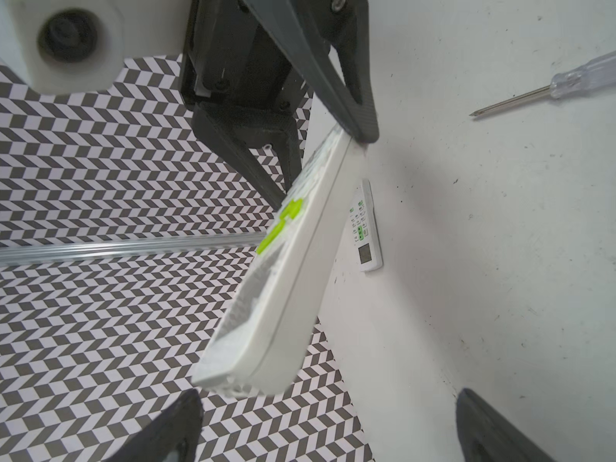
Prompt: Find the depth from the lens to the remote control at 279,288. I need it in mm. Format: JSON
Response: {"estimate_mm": 80}

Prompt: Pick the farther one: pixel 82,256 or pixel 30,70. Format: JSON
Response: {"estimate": "pixel 82,256"}

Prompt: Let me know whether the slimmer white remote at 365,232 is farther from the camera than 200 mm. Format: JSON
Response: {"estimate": true}

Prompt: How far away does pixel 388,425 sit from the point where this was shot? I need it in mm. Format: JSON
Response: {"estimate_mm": 403}

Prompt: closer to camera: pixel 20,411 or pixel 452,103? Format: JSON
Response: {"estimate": "pixel 452,103"}

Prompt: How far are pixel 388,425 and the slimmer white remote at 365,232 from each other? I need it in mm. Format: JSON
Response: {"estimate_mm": 300}

